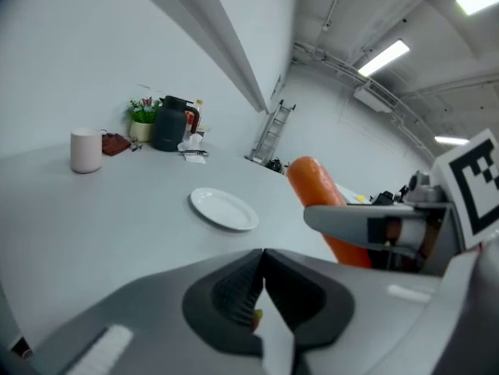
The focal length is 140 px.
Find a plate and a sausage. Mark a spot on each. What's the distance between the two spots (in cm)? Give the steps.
Plate: pixel (224, 210), depth ≈ 31.9 cm
Sausage: pixel (323, 199), depth ≈ 13.1 cm
Offset in the image plane ≈ 15.3 cm
Depth offset = 31.9 - 13.1 = 18.8 cm
Distance = sqrt(offset in the image plane^2 + depth offset^2) = sqrt(15.3^2 + 18.8^2) = 24.2 cm
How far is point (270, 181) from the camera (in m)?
0.669
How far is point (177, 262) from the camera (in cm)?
16.9
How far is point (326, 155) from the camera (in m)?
3.472
